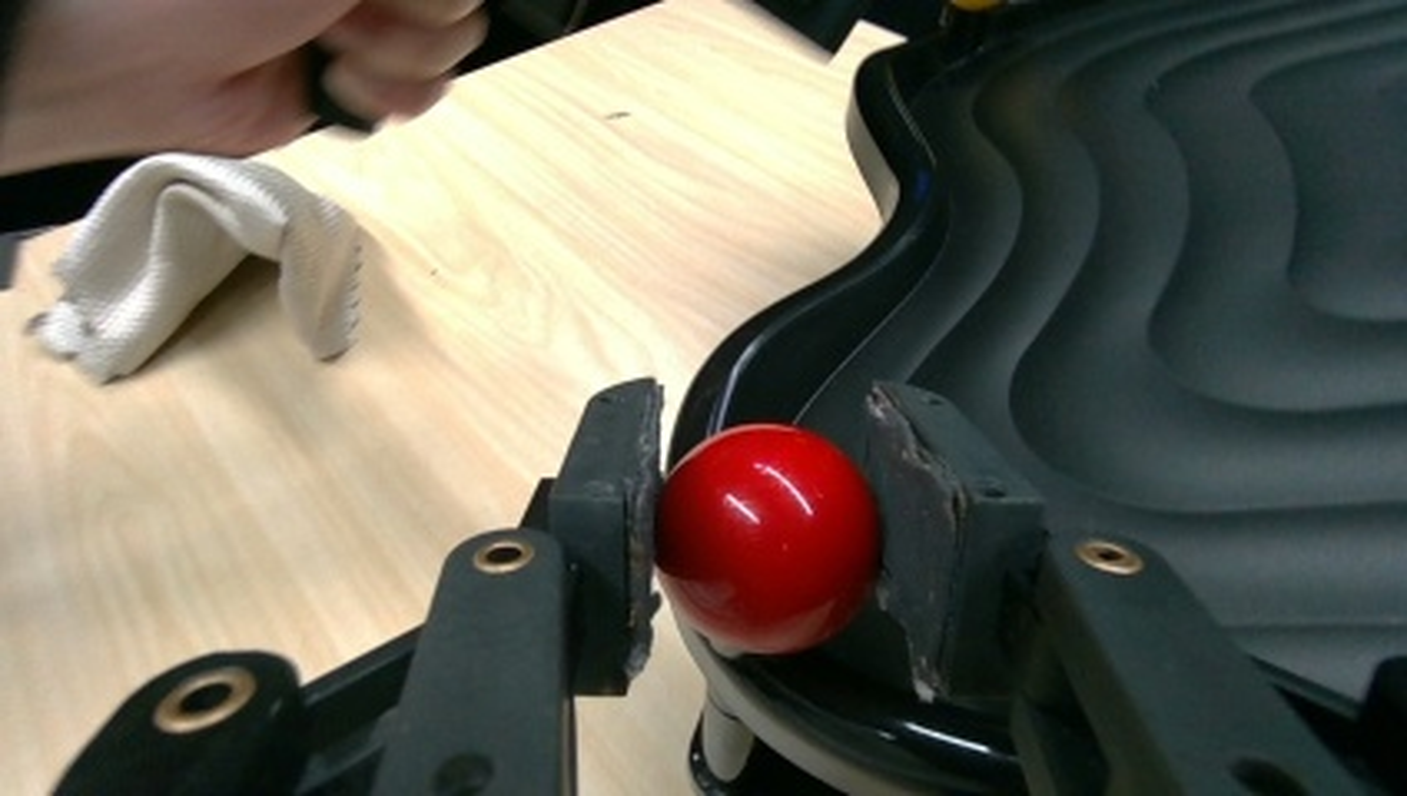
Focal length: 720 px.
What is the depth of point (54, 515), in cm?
26.0
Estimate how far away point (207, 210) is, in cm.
28.1
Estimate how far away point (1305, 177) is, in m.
0.194
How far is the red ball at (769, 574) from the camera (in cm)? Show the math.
True size ≈ 3.0 cm
Endpoints: (769, 426), (769, 655)
Size in pixels = 655 − 426 = 229 px
Distance from the camera = focal length × true size ÷ size in pixels = 720 × 3.0 ÷ 229 = 9.4 cm
